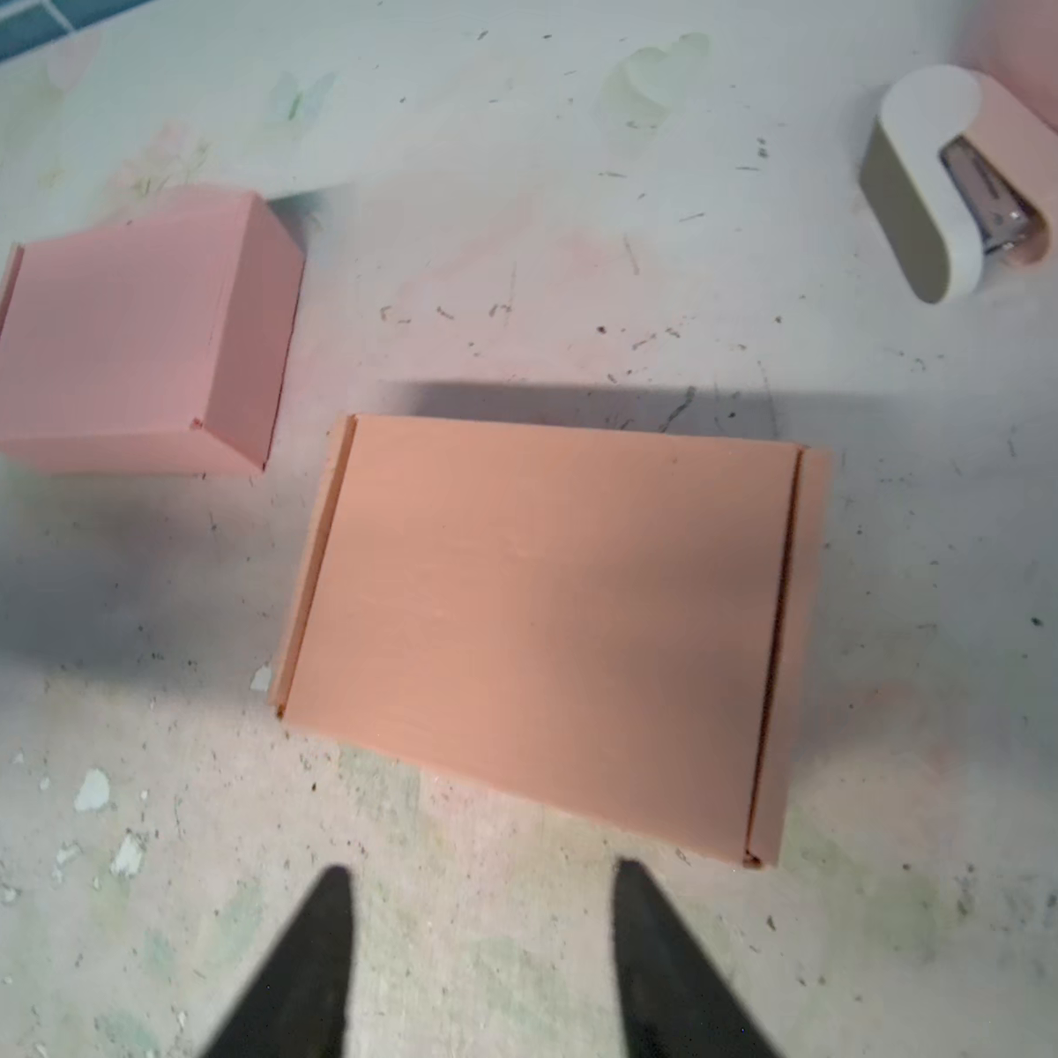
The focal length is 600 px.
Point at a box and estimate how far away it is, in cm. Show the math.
Location: (551, 614)
Edge pixels: (297, 590), (803, 659)
Apparent size = sqrt((803 - 297)^2 + (659 - 590)^2) = 511 px
Actual size ≈ 15.5 cm
Distance from the camera = focal length * actual size / apparent size = 600 * 15.5 / 511 = 18.2 cm
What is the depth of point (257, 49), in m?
0.35
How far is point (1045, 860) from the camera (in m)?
0.16
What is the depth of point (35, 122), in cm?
42.0
